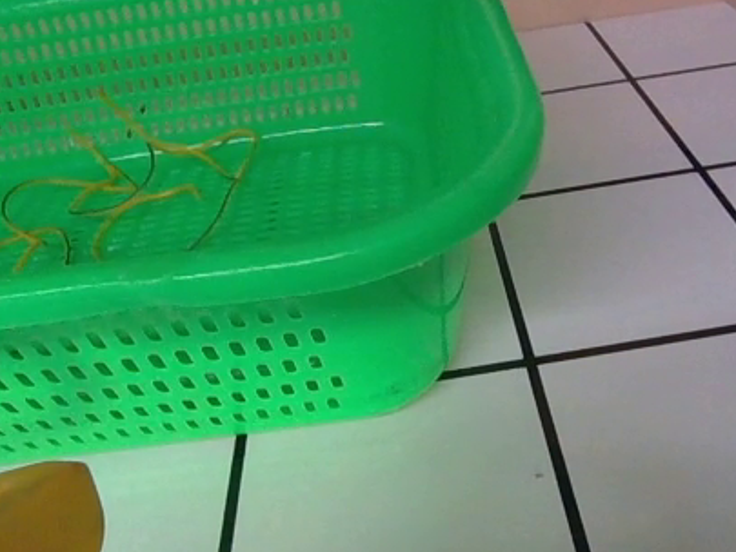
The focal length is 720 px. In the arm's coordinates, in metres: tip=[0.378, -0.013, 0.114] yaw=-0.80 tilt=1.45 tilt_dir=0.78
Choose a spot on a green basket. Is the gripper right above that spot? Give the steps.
Green basket: pixel (511, 115)
Where the gripper would land: below the picture
Offset right in the picture ≈ 0.018 m
Offset up in the picture ≈ 0.115 m
Picture right, in the arm's axes = (cos(yaw), sin(yaw)) = (cos(-0.80), sin(-0.80)) = (0.697, -0.717)
Picture up, in the arm's axes = (-sin(yaw), cos(yaw)) = (0.717, 0.697)
Move = offset right × picture right + offset up × picture up = 0.018 × (0.697, -0.717) + 0.115 × (0.717, 0.697) = (0.095, 0.067) m
Goal = tip + move = (0.378, -0.013) + (0.095, 0.067) = (0.473, 0.054) m
Length of the move = √(0.095² + 0.067²) = 0.116 m
Lined up (within 0.02 m)? 0.116 ≥ 0.02, so no
